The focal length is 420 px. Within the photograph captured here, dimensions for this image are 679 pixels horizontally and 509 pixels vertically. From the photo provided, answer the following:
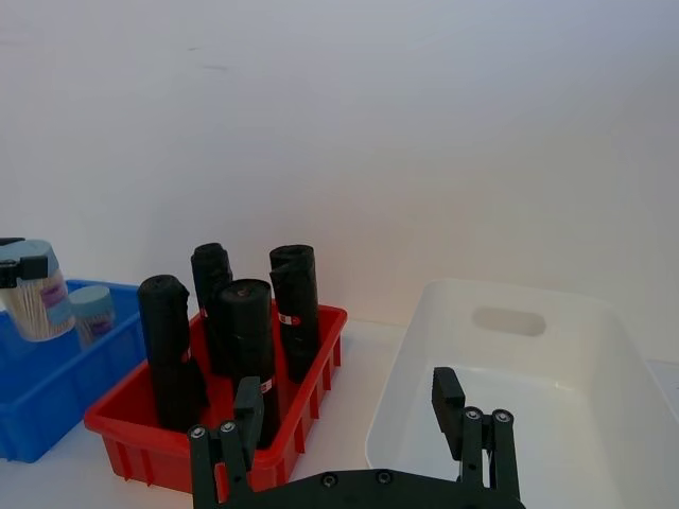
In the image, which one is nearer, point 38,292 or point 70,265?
point 38,292

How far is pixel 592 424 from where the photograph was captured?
1.359 feet

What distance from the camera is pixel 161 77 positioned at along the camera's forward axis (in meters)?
0.574

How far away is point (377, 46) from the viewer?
487 mm

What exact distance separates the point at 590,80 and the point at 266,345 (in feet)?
1.416

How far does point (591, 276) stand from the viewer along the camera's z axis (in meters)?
0.514

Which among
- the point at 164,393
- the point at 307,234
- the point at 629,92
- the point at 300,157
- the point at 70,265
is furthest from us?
the point at 70,265

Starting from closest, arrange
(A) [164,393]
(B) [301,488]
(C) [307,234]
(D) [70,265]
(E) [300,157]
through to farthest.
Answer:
(B) [301,488], (A) [164,393], (E) [300,157], (C) [307,234], (D) [70,265]

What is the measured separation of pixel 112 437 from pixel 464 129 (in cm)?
47.3

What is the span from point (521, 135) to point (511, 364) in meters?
0.267

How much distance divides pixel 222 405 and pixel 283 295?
14.5cm

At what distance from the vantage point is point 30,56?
0.615 metres

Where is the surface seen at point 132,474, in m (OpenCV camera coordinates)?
(-0.184, 0.197, 0.371)

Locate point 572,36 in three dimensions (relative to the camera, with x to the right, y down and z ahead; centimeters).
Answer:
(24.5, -22.8, 43.2)

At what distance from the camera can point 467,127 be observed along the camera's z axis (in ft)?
1.613

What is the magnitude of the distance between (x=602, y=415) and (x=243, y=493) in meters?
0.413

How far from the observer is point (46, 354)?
1.779ft

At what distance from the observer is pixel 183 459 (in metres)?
0.339

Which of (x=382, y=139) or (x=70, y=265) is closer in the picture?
(x=382, y=139)

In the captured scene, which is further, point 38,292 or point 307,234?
point 307,234

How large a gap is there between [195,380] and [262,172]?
0.296 metres

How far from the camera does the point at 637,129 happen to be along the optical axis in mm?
446

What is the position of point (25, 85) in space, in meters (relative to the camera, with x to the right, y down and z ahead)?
(-0.477, -0.260, 0.634)
